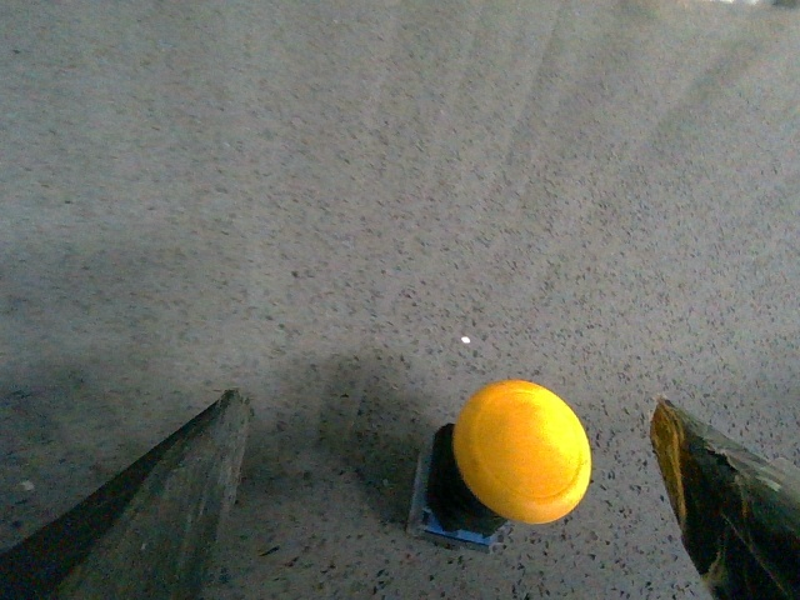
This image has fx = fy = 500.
- depth of the yellow button at (521,451)
Measure in meters. Answer in a sentence.
- The camera is 0.13m from the yellow button at (521,451).
- Relative to where the hand is now, is the yellow button at (521,451) left or right? Tell me briefly.
- Should be right.
